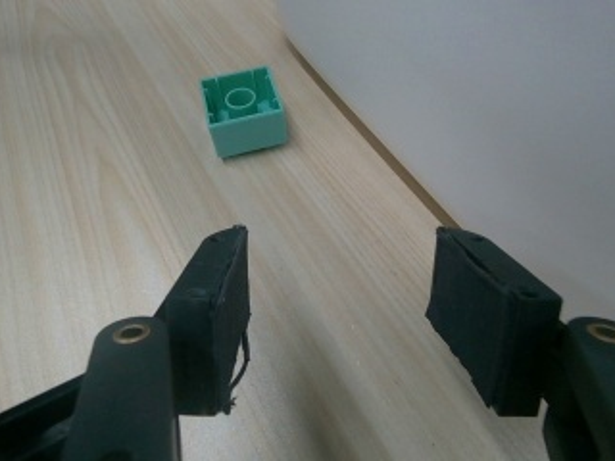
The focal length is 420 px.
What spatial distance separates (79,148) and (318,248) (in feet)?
0.42

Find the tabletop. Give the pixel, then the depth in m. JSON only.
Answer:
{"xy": [72, 173], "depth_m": 0.189}

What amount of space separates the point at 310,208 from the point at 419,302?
5.7 cm

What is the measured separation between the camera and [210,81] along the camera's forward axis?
185 mm

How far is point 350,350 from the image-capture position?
0.14 meters

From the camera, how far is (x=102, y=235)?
17.0 centimetres

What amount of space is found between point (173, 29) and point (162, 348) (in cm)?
23.7

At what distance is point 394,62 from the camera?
140 mm

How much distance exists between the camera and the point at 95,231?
0.17 m

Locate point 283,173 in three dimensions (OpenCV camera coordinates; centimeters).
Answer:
(-1.0, -2.5, 18.2)

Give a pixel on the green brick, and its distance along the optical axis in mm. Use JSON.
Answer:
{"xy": [246, 116], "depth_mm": 173}

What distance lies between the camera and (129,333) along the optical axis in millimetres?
65

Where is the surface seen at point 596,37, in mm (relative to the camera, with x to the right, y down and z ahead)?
(54, -36, 78)

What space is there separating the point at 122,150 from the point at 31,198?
0.144 feet

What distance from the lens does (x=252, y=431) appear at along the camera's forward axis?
0.418 feet

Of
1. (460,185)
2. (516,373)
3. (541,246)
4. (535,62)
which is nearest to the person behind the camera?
(516,373)

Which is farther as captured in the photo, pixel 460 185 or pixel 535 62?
pixel 460 185

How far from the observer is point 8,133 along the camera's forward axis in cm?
20.6

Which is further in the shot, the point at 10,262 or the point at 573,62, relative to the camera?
the point at 10,262
